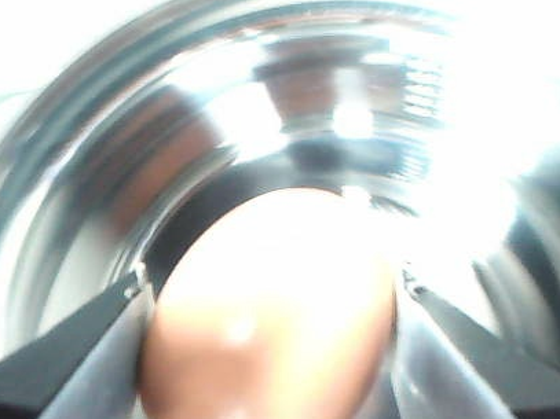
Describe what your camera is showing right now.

A brownish egg sits between two gripper fingers, with a shiny round metal bowl or pot behind it and bright glare on the right.

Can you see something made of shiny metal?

Yes, there is a shiny, round metal container in view.

I want the one farther from the camera, point (x=427, y=195) or the egg located at (x=271, y=315).

point (x=427, y=195)

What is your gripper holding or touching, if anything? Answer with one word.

Egg

